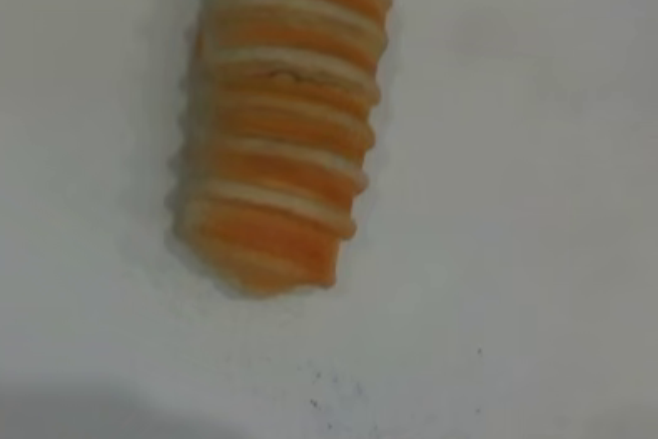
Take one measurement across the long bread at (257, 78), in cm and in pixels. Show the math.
Physical span ≈ 6.4 cm
Endpoints: (190, 70), (379, 94)
Span in pixels = √((379 - 190)² + (94 - 70)²) = 191 px
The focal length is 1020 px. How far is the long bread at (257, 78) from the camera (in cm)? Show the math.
Depth = focal length × physical span / span in pixels = 1020 × 6.4 / 191 = 34.2 cm
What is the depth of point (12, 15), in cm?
35.3
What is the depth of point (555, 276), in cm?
37.4
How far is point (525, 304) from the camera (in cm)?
37.0
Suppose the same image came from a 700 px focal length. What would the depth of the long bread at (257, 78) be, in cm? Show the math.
Depth = focal length × physical span / span in pixels = 700 × 6.4 / 191 = 23.5 cm
